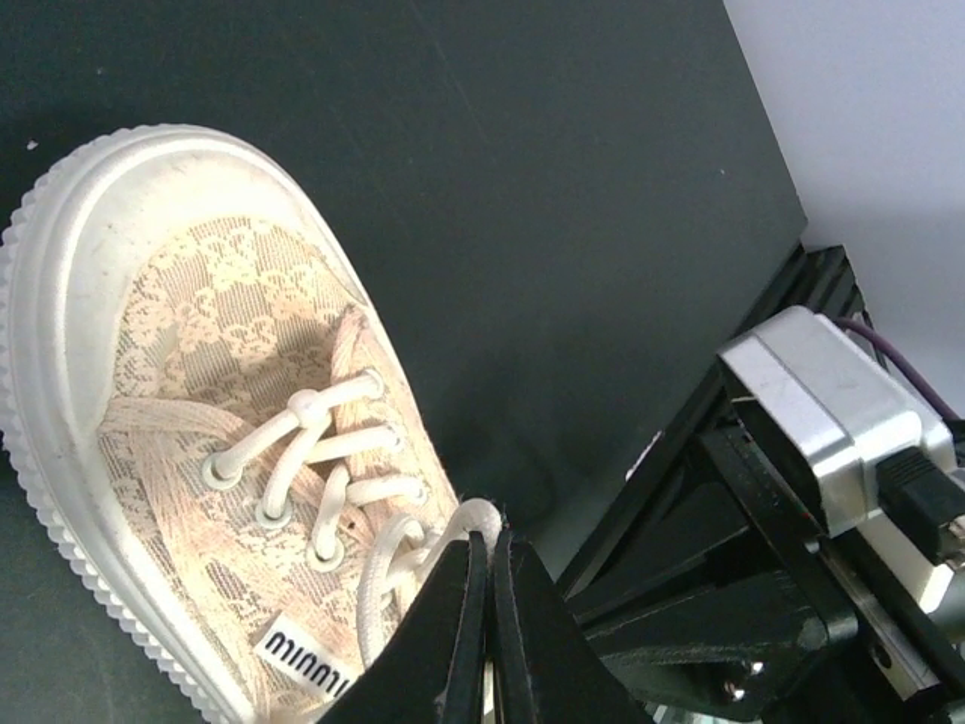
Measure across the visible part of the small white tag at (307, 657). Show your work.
True size ≈ 1.0 cm
Edge pixels: (291, 678), (318, 644)
Apparent size = √((318 - 291)² + (678 - 644)²) = 43 px
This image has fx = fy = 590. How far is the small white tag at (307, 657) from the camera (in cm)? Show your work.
Depth = focal length · true size / apparent size = 590 · 1.0 / 43 = 13.7 cm
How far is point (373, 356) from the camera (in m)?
0.170
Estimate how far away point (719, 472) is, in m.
0.186
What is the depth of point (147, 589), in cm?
13.3
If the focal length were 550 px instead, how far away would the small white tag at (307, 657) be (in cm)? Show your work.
Depth = focal length · true size / apparent size = 550 · 1.0 / 43 = 12.8 cm
